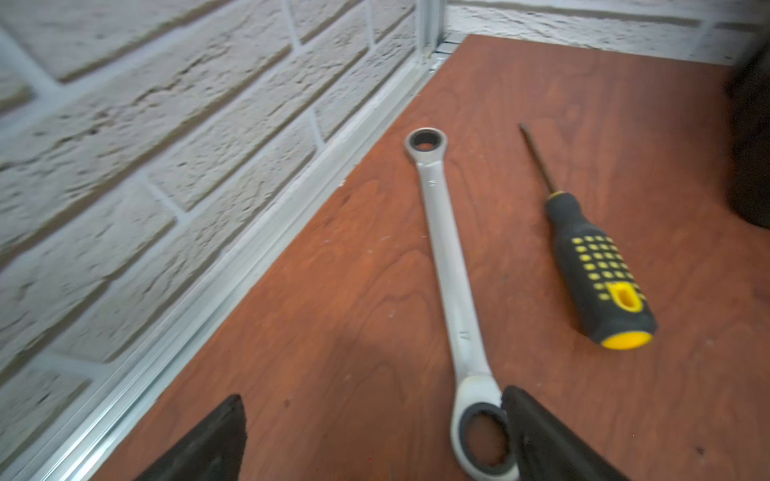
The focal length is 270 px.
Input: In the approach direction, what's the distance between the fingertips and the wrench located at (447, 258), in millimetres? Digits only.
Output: 86
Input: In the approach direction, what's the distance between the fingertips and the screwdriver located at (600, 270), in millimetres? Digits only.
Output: 53
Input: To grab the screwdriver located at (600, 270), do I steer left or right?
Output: right
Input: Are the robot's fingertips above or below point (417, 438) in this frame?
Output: above
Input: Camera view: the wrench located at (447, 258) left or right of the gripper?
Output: right
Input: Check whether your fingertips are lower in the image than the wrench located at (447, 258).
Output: yes
